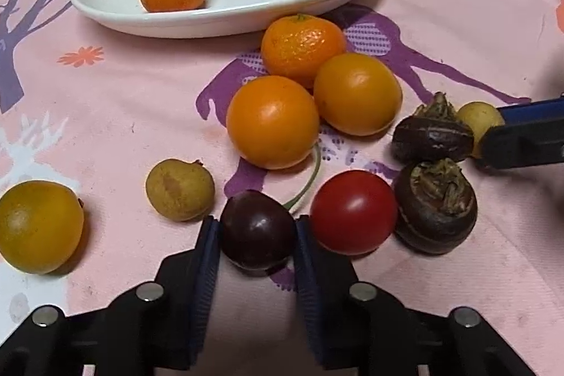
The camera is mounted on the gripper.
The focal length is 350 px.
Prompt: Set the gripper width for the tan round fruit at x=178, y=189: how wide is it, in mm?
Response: About 27 mm.

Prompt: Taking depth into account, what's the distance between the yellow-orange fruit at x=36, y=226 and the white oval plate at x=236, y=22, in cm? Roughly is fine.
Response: About 13 cm.

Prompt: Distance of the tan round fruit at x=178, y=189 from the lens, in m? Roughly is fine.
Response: About 0.12 m.

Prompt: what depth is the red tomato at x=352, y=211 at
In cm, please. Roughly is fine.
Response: About 11 cm.

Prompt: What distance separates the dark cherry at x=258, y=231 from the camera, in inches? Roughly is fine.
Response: About 4 in.

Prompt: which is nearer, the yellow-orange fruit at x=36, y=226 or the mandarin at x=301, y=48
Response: The yellow-orange fruit.

